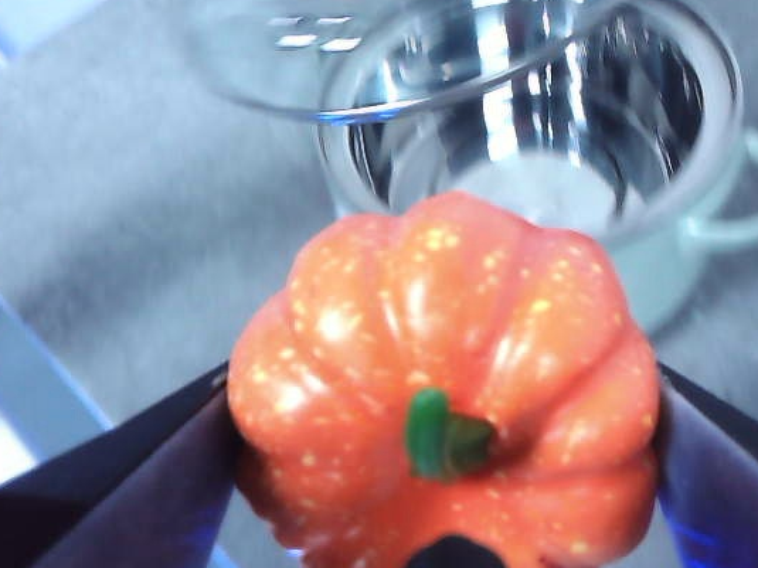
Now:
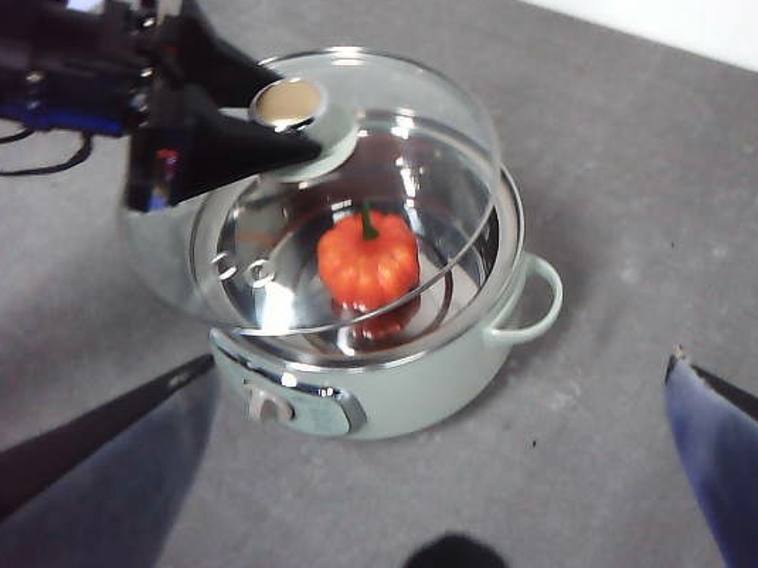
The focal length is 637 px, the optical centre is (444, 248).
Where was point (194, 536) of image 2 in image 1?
hidden
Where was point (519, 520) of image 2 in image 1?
hidden
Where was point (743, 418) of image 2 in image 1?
on the gripper
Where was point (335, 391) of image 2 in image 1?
hidden
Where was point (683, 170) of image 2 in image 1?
out of view
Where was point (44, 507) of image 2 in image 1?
on the gripper
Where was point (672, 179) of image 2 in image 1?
out of view
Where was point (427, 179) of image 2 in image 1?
[601, 57]
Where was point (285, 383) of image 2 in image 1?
hidden
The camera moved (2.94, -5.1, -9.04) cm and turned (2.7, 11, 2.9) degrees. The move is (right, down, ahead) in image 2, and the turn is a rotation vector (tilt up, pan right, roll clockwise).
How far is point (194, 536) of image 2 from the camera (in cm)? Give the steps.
Same point in image 1: hidden, so can't triangulate
Depth ~ 46.0 cm
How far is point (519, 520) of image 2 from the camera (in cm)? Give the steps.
Same point in image 1: hidden, so can't triangulate
Depth ~ 46.3 cm
